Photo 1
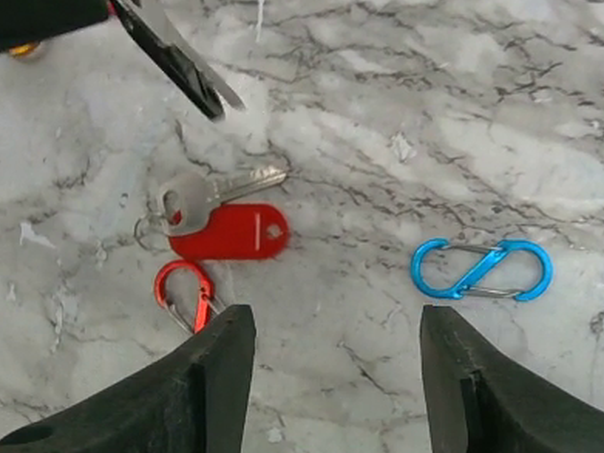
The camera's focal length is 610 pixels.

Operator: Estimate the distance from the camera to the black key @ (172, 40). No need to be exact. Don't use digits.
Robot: sixteen centimetres
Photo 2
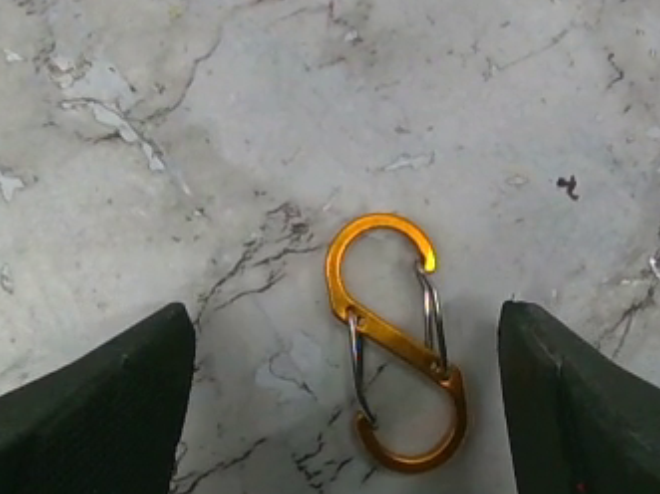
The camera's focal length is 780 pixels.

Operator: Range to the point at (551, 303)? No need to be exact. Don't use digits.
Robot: sixteen centimetres
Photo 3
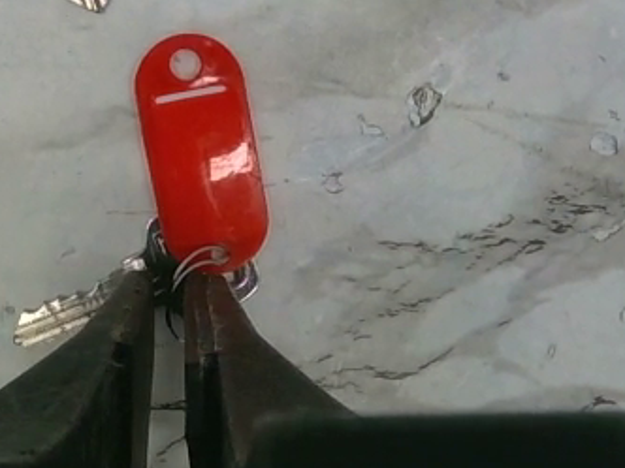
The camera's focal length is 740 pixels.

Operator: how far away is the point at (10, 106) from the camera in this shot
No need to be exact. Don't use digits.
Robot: fourteen centimetres
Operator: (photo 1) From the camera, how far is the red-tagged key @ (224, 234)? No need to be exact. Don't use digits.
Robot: twenty-four centimetres
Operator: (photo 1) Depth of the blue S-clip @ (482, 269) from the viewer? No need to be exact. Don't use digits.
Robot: twenty-two centimetres
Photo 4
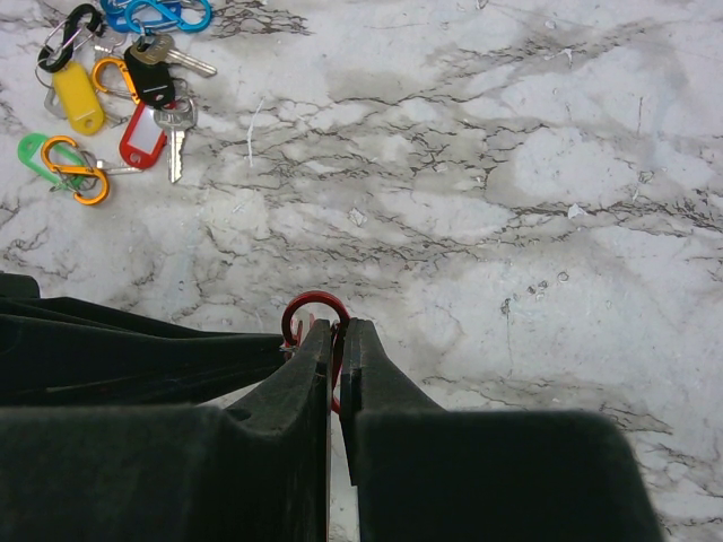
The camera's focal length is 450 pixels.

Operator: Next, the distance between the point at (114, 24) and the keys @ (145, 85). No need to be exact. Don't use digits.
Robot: five centimetres
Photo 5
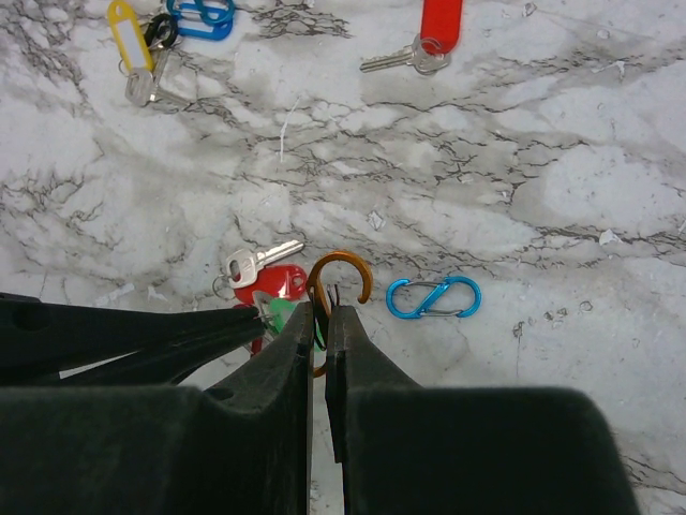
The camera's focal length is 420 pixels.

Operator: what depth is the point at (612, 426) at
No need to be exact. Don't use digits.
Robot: twenty-one centimetres
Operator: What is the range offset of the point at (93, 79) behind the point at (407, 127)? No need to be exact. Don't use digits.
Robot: six centimetres
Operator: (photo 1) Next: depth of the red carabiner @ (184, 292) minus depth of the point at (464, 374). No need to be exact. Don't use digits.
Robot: sixteen centimetres
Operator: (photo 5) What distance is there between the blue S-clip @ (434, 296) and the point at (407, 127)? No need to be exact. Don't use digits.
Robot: ten centimetres
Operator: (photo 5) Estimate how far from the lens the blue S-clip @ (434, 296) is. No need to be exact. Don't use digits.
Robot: twenty-three centimetres
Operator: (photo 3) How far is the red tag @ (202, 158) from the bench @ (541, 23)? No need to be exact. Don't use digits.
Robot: eight centimetres
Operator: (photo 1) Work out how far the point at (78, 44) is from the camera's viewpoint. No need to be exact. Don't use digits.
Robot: twenty-six centimetres
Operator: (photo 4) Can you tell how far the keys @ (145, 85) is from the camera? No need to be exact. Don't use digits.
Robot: twenty-seven centimetres
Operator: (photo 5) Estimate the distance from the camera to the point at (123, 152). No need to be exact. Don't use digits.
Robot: thirty centimetres
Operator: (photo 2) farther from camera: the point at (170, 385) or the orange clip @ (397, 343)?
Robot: the orange clip @ (397, 343)
